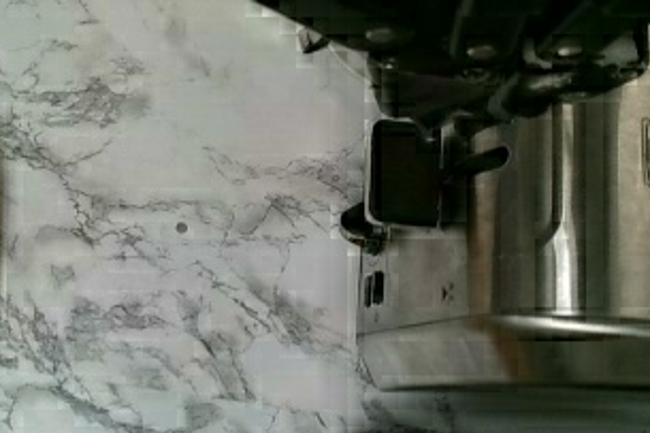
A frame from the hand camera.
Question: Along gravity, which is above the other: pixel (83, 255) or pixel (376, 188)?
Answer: Pixel (376, 188)

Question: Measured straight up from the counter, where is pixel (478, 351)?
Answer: 14.9 centimetres

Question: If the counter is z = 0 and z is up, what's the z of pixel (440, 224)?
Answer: 14.0 centimetres

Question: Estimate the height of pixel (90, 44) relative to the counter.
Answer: 0.0 centimetres

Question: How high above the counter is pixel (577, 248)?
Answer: 17.8 centimetres

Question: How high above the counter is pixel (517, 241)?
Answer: 16.8 centimetres

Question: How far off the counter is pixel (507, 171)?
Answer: 16.9 centimetres

